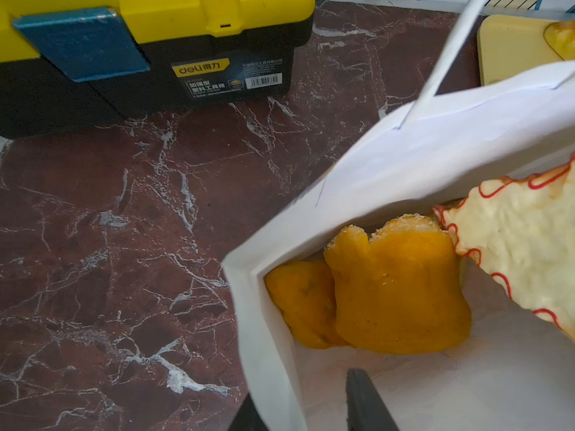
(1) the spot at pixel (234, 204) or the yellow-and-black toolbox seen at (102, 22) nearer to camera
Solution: It looks like the yellow-and-black toolbox seen at (102, 22) is nearer.
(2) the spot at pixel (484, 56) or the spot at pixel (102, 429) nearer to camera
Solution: It looks like the spot at pixel (102, 429) is nearer.
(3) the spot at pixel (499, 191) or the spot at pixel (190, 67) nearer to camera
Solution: It looks like the spot at pixel (499, 191) is nearer.
